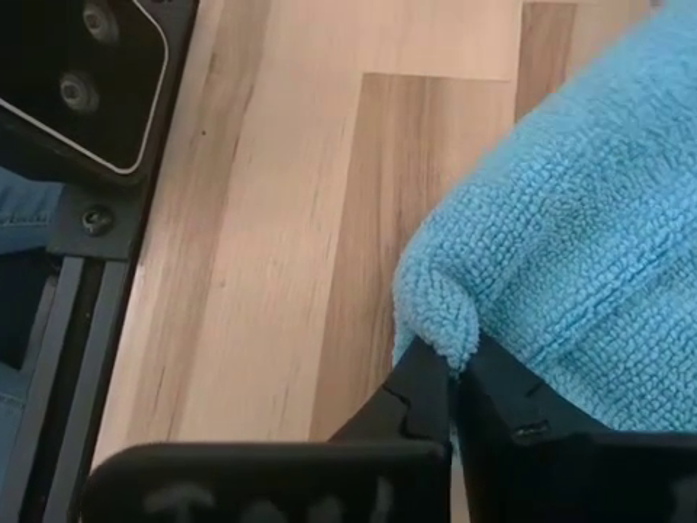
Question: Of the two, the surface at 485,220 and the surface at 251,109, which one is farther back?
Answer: surface at 251,109

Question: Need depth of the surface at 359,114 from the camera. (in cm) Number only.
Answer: 12.8

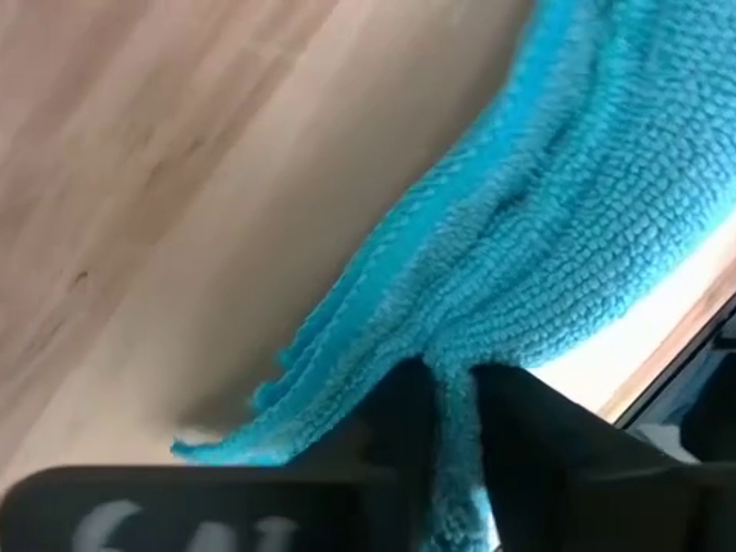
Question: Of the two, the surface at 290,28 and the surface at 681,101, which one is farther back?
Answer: surface at 681,101

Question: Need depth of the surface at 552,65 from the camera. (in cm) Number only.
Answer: 8.4

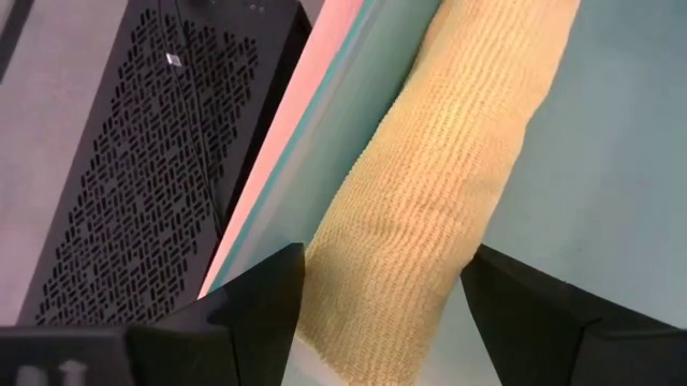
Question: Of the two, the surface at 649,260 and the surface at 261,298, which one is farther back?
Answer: surface at 649,260

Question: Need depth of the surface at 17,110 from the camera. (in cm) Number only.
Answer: 105.7

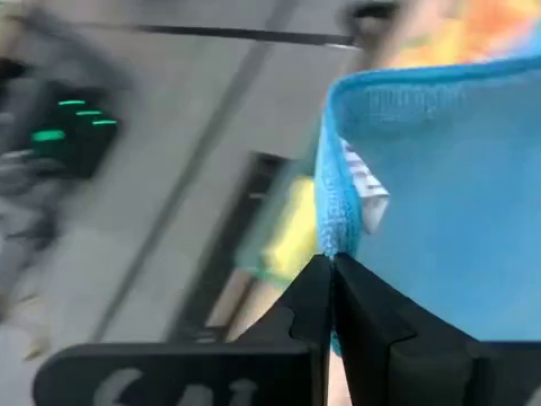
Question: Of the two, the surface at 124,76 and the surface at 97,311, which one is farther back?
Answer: surface at 124,76

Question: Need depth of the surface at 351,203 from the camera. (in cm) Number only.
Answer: 11.0

